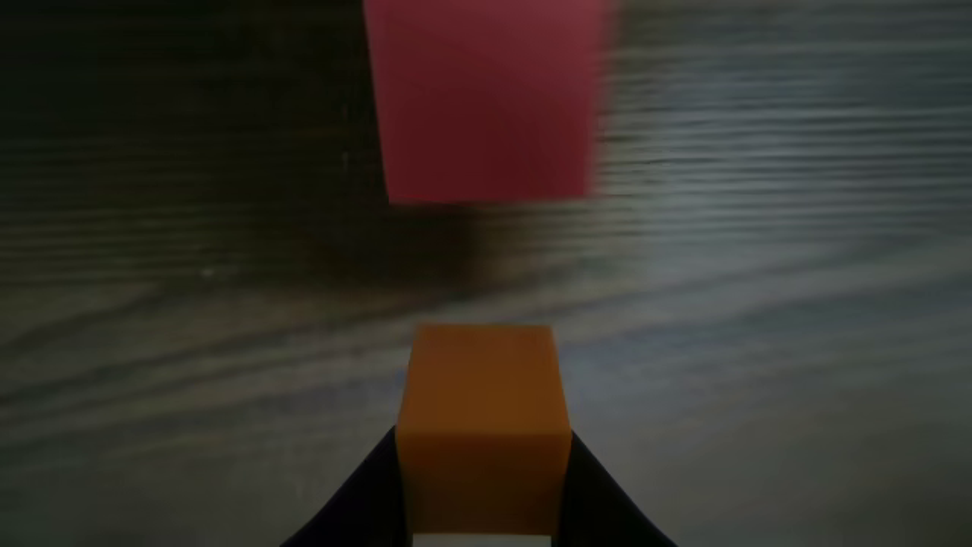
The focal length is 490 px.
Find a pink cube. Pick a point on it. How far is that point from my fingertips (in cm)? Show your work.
Where the fingertips would meet: at (476, 457), depth ≈ 9.6 cm
Pink cube: at (486, 98), depth ≈ 5.6 cm
Forward = object depth − fingertip depth = 5.6 − 9.6 = -4.0 cm
Right of the fingertips ≈ 0.1 cm
Down from the fingertips ≈ -5.6 cm
Distance = √(forward² + right² + down²) = √((-4.0)² + 0.1² + (-5.6)²) = 6.9 cm
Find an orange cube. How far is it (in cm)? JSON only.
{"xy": [483, 401], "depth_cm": 8.3}
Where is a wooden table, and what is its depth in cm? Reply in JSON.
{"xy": [790, 306], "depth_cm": 13.1}
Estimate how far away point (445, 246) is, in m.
0.123
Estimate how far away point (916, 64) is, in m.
0.103
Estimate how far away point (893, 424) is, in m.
0.151
